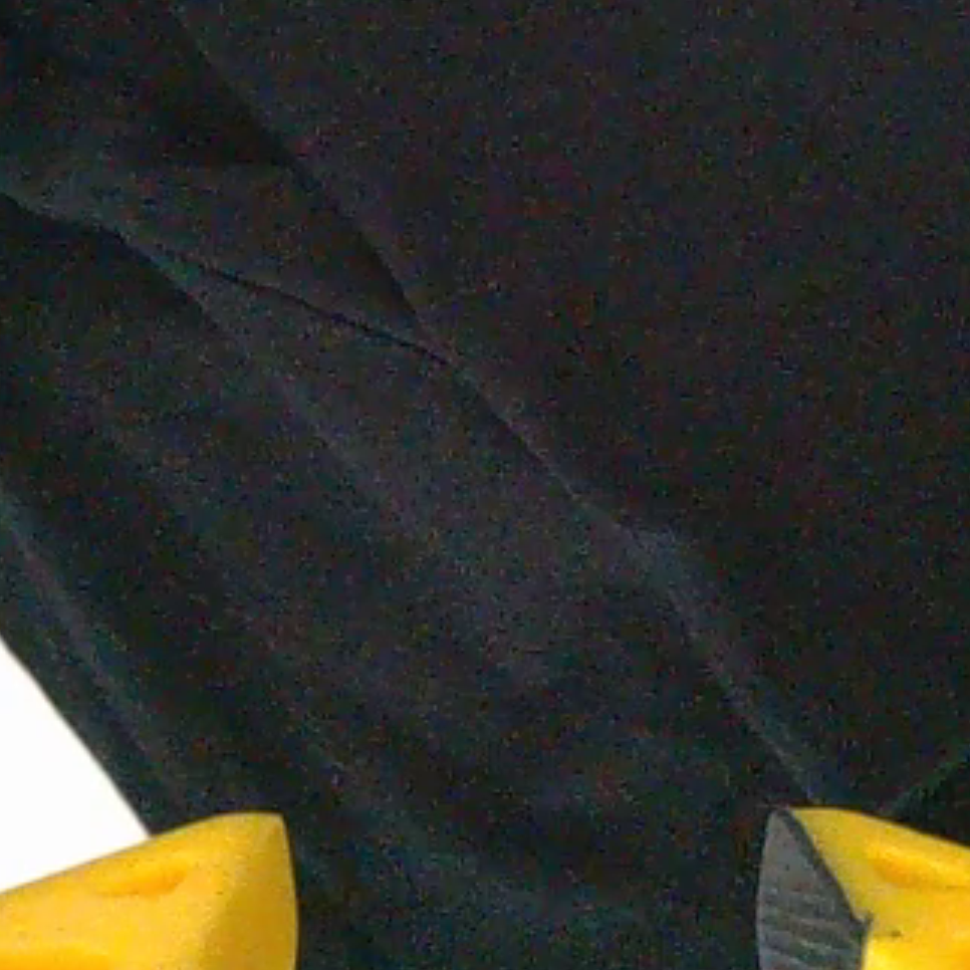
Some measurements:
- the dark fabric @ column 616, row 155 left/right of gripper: right
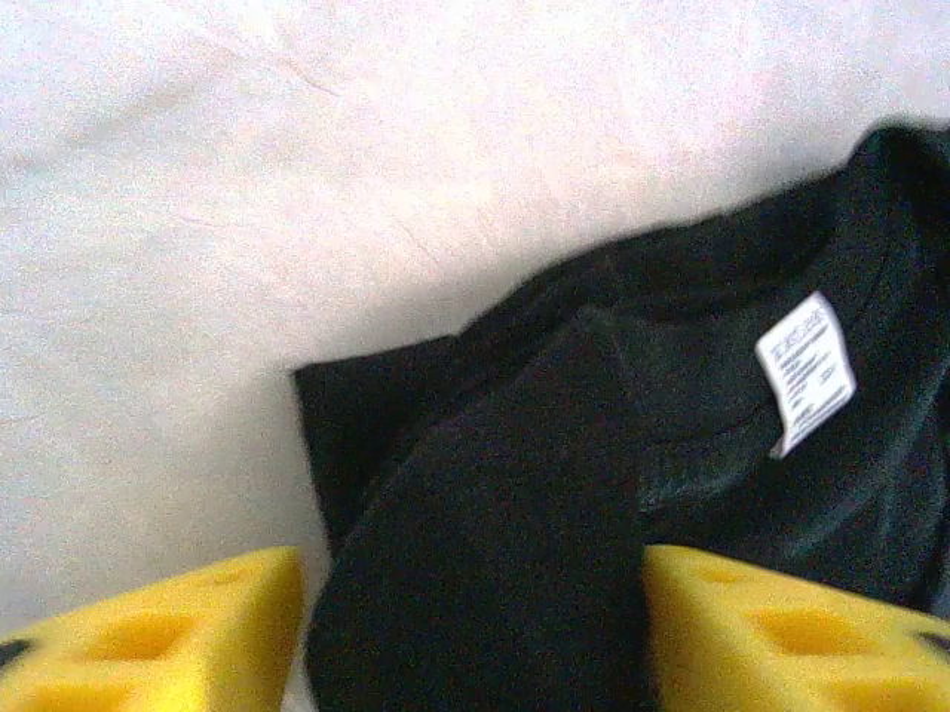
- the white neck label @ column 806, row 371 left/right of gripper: right
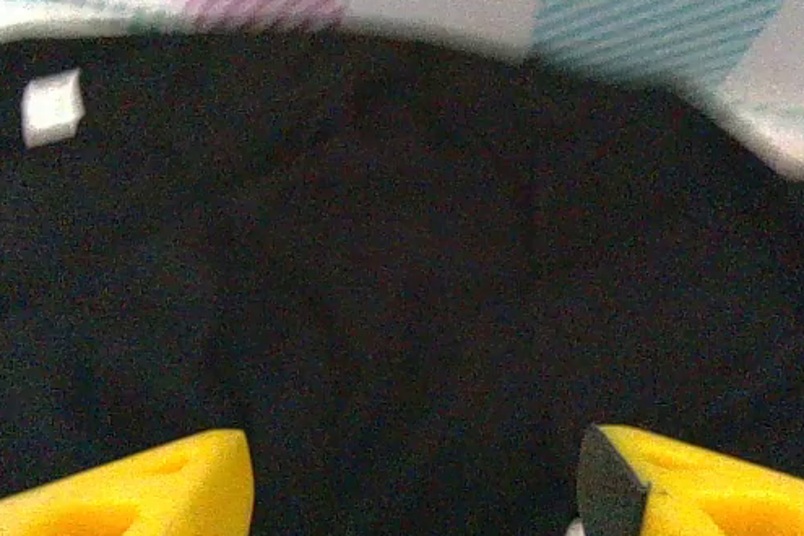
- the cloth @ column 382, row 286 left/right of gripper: left
